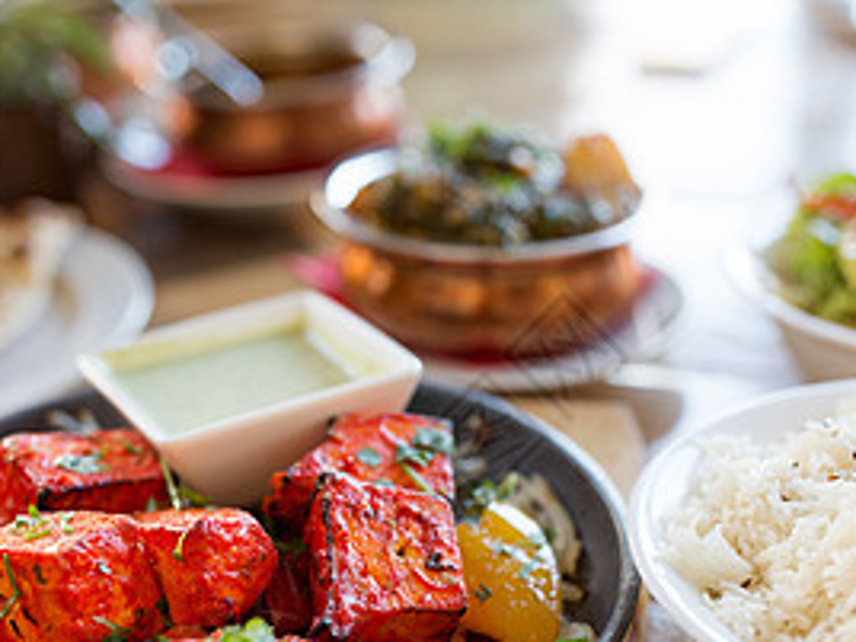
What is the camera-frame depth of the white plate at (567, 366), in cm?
56.5
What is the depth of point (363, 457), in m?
0.438
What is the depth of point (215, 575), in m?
0.399
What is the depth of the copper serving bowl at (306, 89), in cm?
71.7
